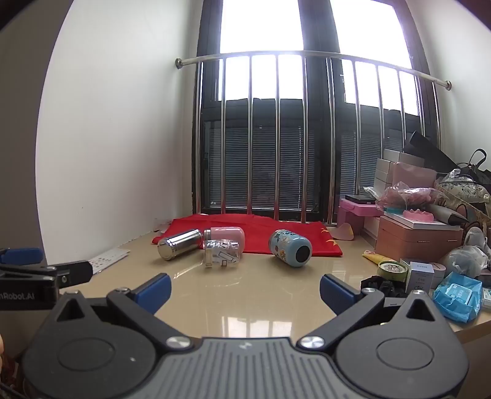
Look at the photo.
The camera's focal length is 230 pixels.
Along the viewing direction, how far away is the red cloth? A rough figure will do. Tell me briefly. Estimated at 0.86m.
What is the length of the blue cartoon cup at its widest or tallest, whichever is longer? A rough figure will do. Answer in a sentence. I'd put the blue cartoon cup at 0.13m.
the blue cartoon cup how wide
A rough figure will do. Tell me briefly. 0.08m wide.
If you stretched a string from the red cloth at pixel (x=258, y=229) straight to the blue cartoon cup at pixel (x=290, y=247), how long would it be? A rough figure will do. Tell me briefly. Just about 0.30m.
Looking at this photo, what's the depth of the blue cartoon cup? A rough figure will do. Tell me briefly. 0.56m or so.
